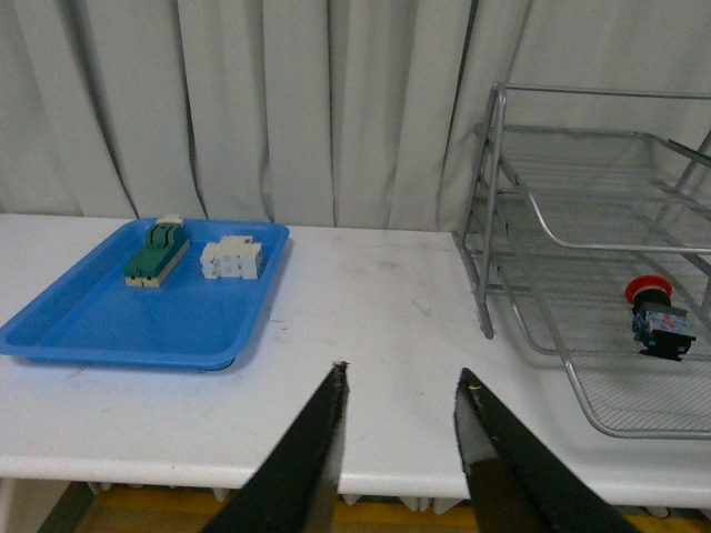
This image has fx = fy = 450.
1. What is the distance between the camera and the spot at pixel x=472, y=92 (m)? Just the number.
0.612
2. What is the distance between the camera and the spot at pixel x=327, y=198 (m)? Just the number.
0.719
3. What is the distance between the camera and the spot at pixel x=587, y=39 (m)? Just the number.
0.577
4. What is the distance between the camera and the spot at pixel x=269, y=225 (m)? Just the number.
0.696
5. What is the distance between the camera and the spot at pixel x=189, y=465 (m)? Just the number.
0.368
